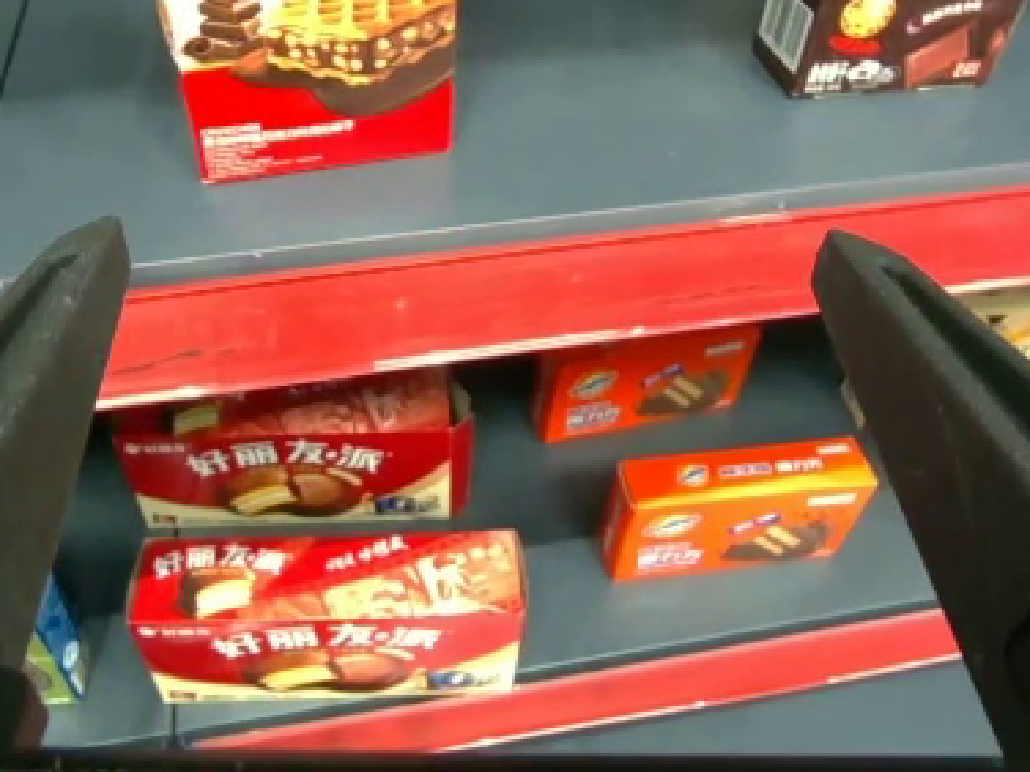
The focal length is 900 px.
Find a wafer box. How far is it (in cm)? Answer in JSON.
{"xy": [343, 617], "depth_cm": 49.7}
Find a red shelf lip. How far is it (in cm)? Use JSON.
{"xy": [228, 335], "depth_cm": 29.8}
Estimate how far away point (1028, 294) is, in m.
0.628
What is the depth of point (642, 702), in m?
0.606
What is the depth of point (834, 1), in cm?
33.6
